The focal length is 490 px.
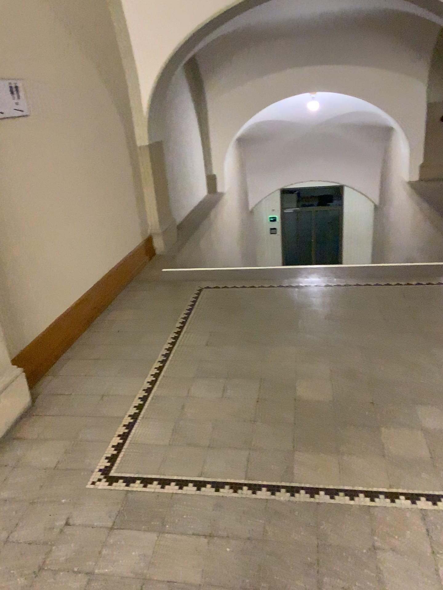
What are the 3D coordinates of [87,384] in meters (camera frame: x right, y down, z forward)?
(-0.80, 0.58, 2.94)

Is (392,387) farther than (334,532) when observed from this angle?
Yes

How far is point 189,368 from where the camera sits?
120 inches

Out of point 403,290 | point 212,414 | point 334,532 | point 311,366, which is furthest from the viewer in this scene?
point 403,290

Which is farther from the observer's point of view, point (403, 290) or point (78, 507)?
point (403, 290)

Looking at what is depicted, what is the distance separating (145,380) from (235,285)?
5.17ft

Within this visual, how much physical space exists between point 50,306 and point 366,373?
2079mm

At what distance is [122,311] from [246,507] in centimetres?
227

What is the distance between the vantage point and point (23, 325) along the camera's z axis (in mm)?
2971

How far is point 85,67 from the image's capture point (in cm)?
383

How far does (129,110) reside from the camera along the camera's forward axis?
4723 millimetres

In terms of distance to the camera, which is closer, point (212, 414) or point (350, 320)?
point (212, 414)

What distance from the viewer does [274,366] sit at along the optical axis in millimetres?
2969

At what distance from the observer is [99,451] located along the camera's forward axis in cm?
238

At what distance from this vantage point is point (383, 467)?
6.94ft

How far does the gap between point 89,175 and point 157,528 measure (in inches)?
111

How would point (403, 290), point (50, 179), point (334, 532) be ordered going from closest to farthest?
point (334, 532), point (50, 179), point (403, 290)

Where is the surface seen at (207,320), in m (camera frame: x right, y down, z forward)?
(-0.10, 0.24, 3.66)

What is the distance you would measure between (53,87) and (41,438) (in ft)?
7.58

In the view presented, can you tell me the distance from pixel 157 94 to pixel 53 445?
3.64 m

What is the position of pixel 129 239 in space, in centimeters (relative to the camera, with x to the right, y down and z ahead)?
(-89, -48, 476)

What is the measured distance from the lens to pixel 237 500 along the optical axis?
202cm

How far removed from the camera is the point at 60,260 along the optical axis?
343 cm
